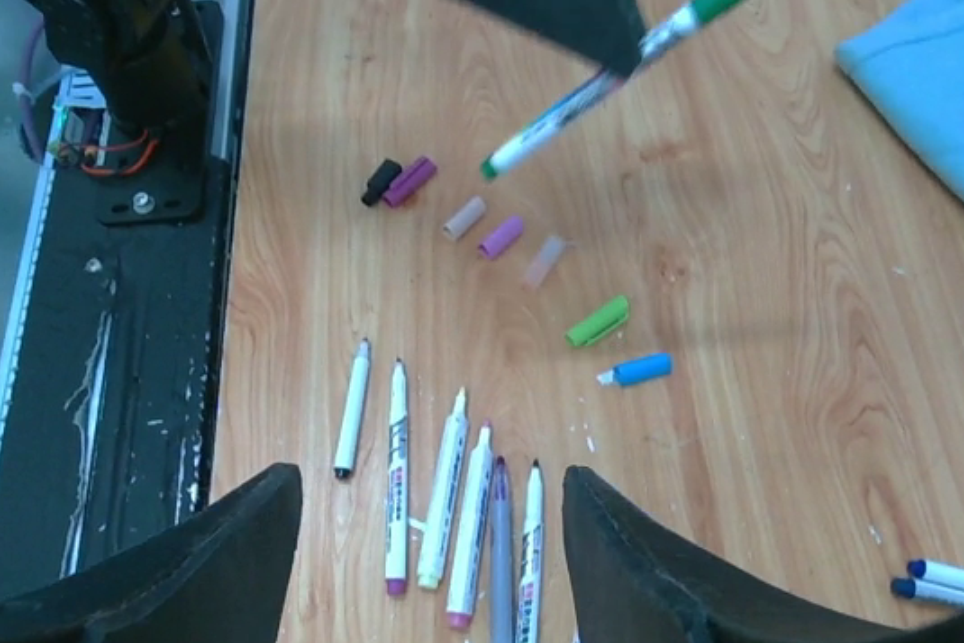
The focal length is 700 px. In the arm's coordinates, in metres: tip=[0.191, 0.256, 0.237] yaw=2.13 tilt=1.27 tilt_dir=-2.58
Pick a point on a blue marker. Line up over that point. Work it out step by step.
Blue marker: at (638, 370)
Where the gripper would land: (457, 602)
Error right in the image ≈ 0.102 m
Error up in the image ≈ 0.126 m
Image right, in the arm's axes = (cos(yaw), sin(yaw)) = (cos(2.13), sin(2.13)) = (-0.531, 0.848)
Image up, in the arm's axes = (-sin(yaw), cos(yaw)) = (-0.848, -0.531)
Move = error right × image right + error up × image up = 0.102 × (-0.531, 0.848) + 0.126 × (-0.848, -0.531) = (-0.161, 0.020) m
Goal = tip + move = (0.191, 0.256) + (-0.161, 0.020) = (0.030, 0.276) m
Distance to move = √((-0.161)² + 0.020²) = 0.162 m
Lined up already (within 0.02 m)? 0.162 ≥ 0.02, so no
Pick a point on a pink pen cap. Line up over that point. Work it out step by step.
Pink pen cap: at (510, 229)
Where the gripper would land: (457, 602)
Error right in the image ≈ 0.034 m
Error up in the image ≈ 0.222 m
Image right, in the arm's axes = (cos(yaw), sin(yaw)) = (cos(2.13), sin(2.13)) = (-0.531, 0.848)
Image up, in the arm's axes = (-sin(yaw), cos(yaw)) = (-0.848, -0.531)
Move = error right × image right + error up × image up = 0.034 × (-0.531, 0.848) + 0.222 × (-0.848, -0.531) = (-0.206, -0.089) m
Goal = tip + move = (0.191, 0.256) + (-0.206, -0.089) = (-0.015, 0.167) m
Distance to move = √((-0.206)² + (-0.089)²) = 0.224 m
Lined up already (within 0.02 m)? 0.224 ≥ 0.02, so no
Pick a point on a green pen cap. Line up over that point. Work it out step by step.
Green pen cap: at (611, 316)
Where the gripper would land: (457, 602)
Error right in the image ≈ 0.090 m
Error up in the image ≈ 0.159 m
Image right, in the arm's axes = (cos(yaw), sin(yaw)) = (cos(2.13), sin(2.13)) = (-0.531, 0.848)
Image up, in the arm's axes = (-sin(yaw), cos(yaw)) = (-0.848, -0.531)
Move = error right × image right + error up × image up = 0.090 × (-0.531, 0.848) + 0.159 × (-0.848, -0.531) = (-0.183, -0.008) m
Goal = tip + move = (0.191, 0.256) + (-0.183, -0.008) = (0.008, 0.248) m
Distance to move = √((-0.183)² + (-0.008)²) = 0.183 m
Lined up already (within 0.02 m)? 0.183 ≥ 0.02, so no
